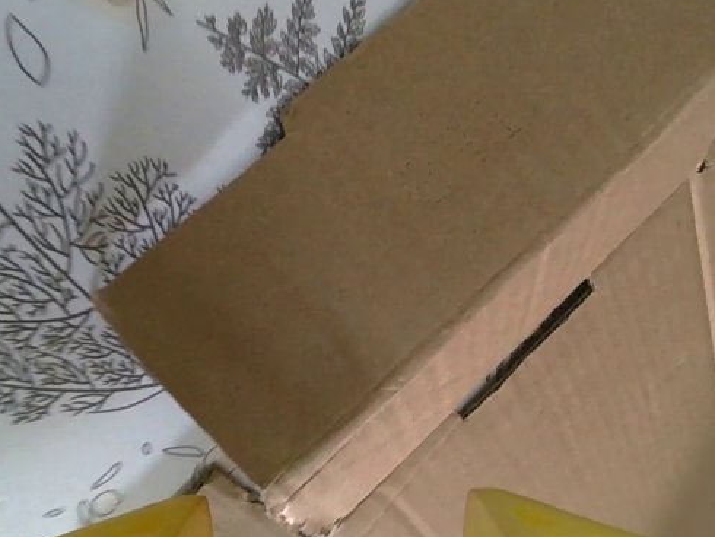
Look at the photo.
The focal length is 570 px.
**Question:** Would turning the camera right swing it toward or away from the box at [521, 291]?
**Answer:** toward

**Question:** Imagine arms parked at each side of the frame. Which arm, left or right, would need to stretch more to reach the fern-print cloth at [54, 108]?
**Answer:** right

